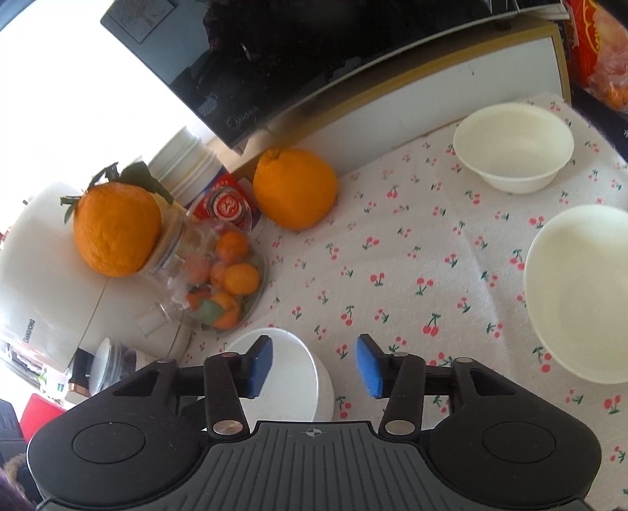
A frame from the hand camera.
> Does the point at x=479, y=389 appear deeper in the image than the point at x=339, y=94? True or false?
false
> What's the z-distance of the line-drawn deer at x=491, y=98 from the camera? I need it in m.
I don't see a line-drawn deer.
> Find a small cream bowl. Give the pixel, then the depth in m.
x=514, y=146, 0.228 m
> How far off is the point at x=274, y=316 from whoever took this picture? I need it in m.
Its depth is about 0.299 m.
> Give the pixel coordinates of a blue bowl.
No blue bowl in view, so I can't say.
